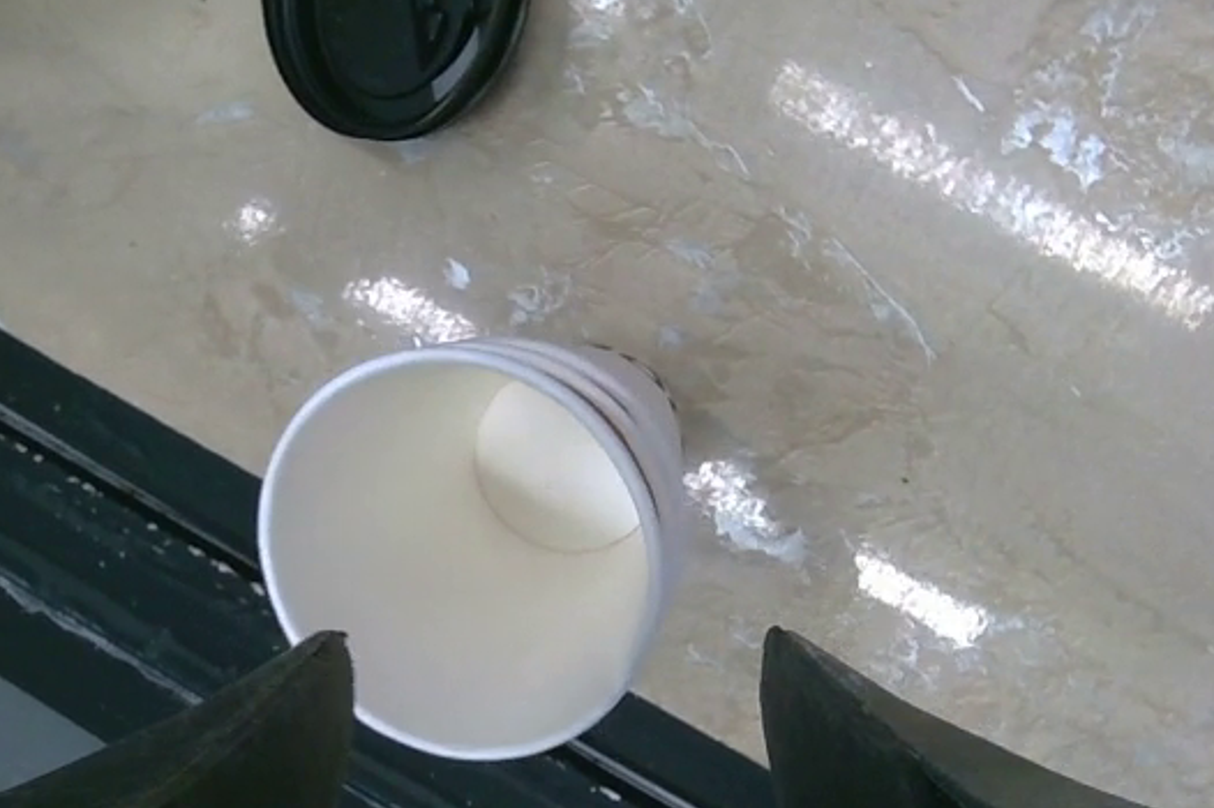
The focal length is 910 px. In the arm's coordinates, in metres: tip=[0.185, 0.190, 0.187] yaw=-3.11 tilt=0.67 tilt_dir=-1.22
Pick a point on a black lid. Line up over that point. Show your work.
Black lid: at (384, 54)
Where the gripper would land: (684, 471)
Error right in the picture ≈ -0.096 m
Error up in the picture ≈ 0.133 m
Picture right, in the arm's axes = (cos(yaw), sin(yaw)) = (cos(-3.11), sin(-3.11)) = (-1.000, -0.032)
Picture up, in the arm's axes = (-sin(yaw), cos(yaw)) = (0.032, -1.000)
Move = error right × picture right + error up × picture up = -0.096 × (-1.000, -0.032) + 0.133 × (0.032, -1.000) = (0.100, -0.130) m
Goal = tip + move = (0.185, 0.190) + (0.100, -0.130) = (0.285, 0.060) m
Distance to move = √(0.100² + (-0.130)²) = 0.164 m
Lined up before the move (within 0.02 m)? 0.164 ≥ 0.02, so no
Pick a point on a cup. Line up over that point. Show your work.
Cup: at (490, 504)
Where the gripper would land: (684, 471)
Error right in the picture ≈ -0.071 m
Error up in the picture ≈ -0.015 m
Picture right, in the arm's axes = (cos(yaw), sin(yaw)) = (cos(-3.11), sin(-3.11)) = (-1.000, -0.032)
Picture up, in the arm's axes = (-sin(yaw), cos(yaw)) = (0.032, -1.000)
Move = error right × picture right + error up × picture up = -0.071 × (-1.000, -0.032) + (-0.015) × (0.032, -1.000) = (0.071, 0.017) m
Goal = tip + move = (0.185, 0.190) + (0.071, 0.017) = (0.256, 0.207) m
Distance to move = √(0.071² + 0.017²) = 0.073 m
Lined up before the move (within 0.02 m)? 0.073 ≥ 0.02, so no
